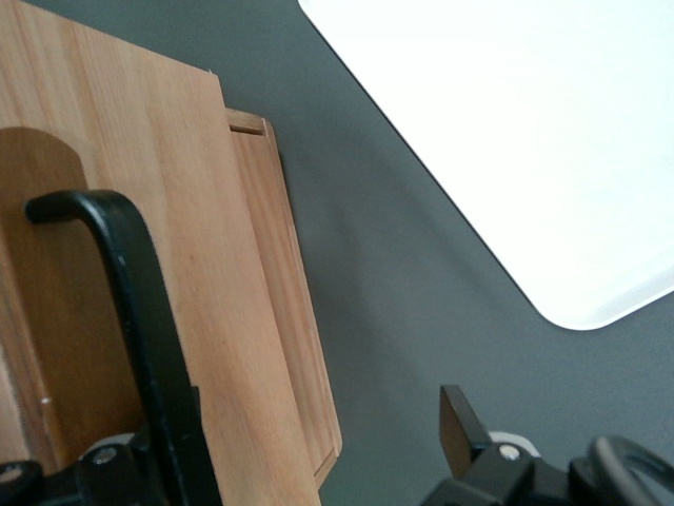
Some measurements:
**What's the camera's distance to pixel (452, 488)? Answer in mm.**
about 77 mm

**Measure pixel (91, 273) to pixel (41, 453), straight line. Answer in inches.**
about 2.2 in

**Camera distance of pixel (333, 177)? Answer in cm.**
about 37.6 cm

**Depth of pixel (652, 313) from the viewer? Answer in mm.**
about 296 mm

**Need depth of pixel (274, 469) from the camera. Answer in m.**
about 0.207 m

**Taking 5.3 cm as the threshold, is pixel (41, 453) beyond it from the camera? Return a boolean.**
true

